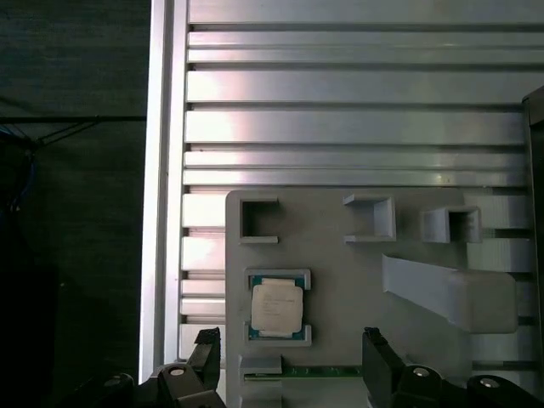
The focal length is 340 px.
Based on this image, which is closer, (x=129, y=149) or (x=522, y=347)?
(x=522, y=347)

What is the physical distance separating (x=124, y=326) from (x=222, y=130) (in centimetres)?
104.1

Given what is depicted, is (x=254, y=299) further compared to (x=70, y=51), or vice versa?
(x=70, y=51)

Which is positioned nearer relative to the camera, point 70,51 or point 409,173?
point 409,173

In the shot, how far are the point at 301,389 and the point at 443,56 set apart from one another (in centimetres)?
33.8

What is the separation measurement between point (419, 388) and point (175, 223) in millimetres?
257

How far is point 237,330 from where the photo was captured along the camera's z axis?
29.9cm

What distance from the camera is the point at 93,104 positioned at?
1209 mm

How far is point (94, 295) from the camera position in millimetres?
1140

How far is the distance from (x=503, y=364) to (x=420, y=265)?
163 mm

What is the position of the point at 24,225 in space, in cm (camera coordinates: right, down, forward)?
(-86.1, 6.4, 116.7)

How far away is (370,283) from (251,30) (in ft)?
0.874

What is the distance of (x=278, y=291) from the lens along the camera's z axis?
0.287 m

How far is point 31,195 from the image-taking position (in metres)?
1.177

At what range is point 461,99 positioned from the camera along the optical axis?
12.56 inches

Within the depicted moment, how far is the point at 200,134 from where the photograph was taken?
321mm

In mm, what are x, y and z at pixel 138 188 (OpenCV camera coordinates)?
(-458, -67, 1174)

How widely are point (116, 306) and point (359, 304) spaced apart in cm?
106.1

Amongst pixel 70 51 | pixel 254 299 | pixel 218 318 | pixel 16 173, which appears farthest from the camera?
pixel 70 51

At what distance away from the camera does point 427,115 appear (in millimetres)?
319

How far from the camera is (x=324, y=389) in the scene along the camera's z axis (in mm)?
294

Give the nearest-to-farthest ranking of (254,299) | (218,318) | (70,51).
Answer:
(254,299) < (218,318) < (70,51)

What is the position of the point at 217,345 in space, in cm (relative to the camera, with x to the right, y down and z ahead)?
(-2.2, 5.7, 14.0)
